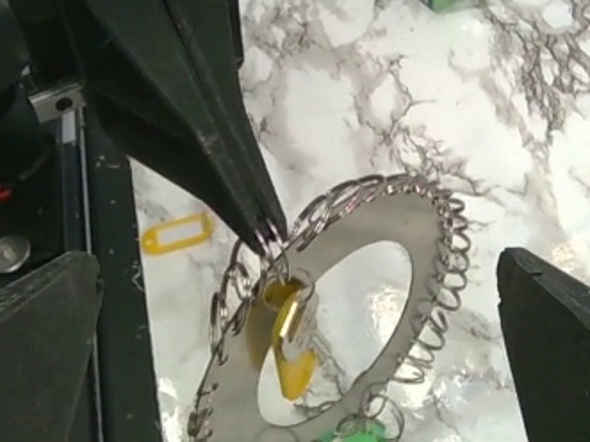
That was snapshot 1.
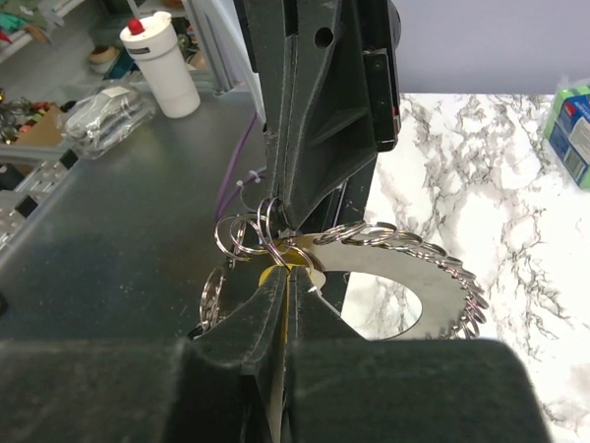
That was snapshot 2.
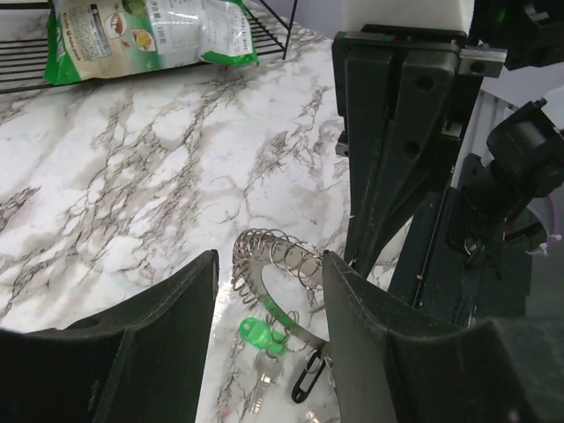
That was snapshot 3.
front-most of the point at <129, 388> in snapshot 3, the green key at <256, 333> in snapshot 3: The point at <129, 388> in snapshot 3.
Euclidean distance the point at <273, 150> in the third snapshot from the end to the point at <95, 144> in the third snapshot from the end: 14 cm.
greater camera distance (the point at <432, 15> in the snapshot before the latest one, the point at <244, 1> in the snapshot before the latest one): The point at <432, 15> in the snapshot before the latest one.
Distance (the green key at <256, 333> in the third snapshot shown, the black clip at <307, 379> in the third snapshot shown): 6 cm.
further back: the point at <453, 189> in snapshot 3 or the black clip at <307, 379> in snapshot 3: The point at <453, 189> in snapshot 3.
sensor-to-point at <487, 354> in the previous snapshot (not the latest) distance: 3 cm.
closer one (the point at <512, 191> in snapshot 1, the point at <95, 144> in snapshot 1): The point at <512, 191> in snapshot 1.
